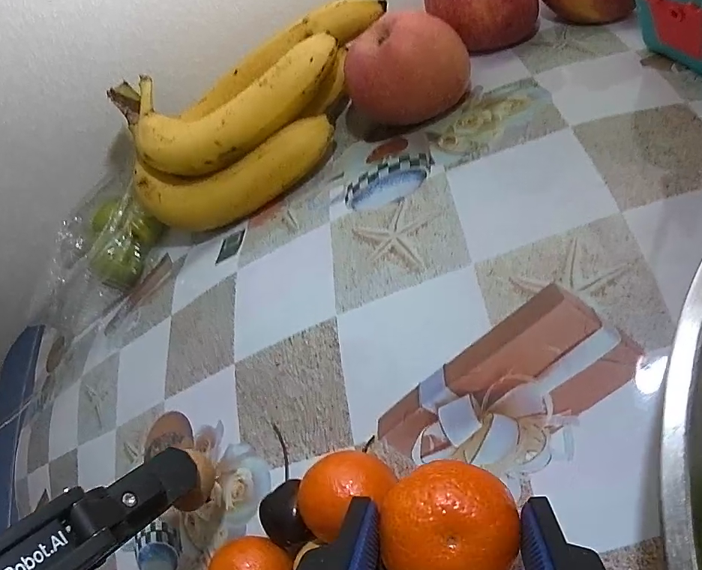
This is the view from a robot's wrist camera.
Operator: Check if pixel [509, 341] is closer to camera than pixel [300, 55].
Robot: Yep.
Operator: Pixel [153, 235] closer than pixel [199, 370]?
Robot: Nope.
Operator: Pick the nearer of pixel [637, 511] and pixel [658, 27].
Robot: Pixel [637, 511].
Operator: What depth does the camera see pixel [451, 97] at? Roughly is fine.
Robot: 24 centimeters.
